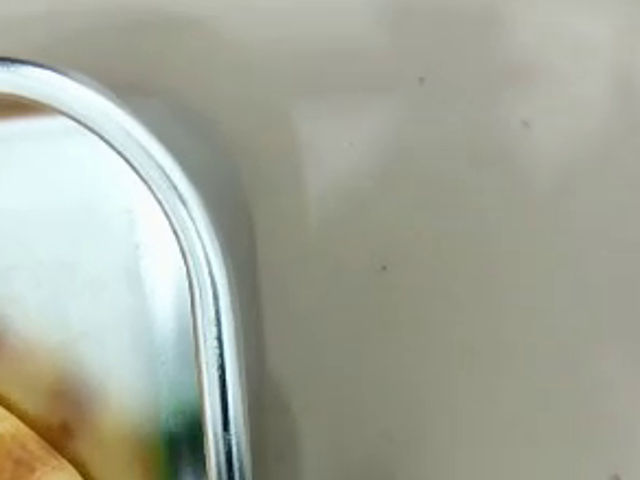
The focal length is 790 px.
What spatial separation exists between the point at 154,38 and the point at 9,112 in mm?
30

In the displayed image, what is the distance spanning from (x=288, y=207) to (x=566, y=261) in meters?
0.050

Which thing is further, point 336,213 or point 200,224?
point 336,213

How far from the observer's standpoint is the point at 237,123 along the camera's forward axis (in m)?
0.136

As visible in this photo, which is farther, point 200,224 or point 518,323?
point 518,323

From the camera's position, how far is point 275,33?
13.1 centimetres

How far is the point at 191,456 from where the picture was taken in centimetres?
15.1

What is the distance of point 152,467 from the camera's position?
0.500ft

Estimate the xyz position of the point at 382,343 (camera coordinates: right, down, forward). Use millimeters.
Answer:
(11, 19, 144)

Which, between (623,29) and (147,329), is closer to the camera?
(623,29)

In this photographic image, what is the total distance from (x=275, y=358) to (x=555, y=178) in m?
0.061

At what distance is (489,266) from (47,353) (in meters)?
0.085

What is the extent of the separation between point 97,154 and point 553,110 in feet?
0.258

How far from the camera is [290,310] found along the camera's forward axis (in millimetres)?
144

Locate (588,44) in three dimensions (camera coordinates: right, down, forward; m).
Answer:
(0.045, -0.033, 0.126)

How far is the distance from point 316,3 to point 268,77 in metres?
0.015

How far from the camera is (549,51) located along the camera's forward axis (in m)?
0.127

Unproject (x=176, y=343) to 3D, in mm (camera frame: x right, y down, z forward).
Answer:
(-27, 19, 145)

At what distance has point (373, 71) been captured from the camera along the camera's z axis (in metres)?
0.131

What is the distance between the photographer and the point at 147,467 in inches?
6.01

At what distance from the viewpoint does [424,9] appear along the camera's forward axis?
0.418ft
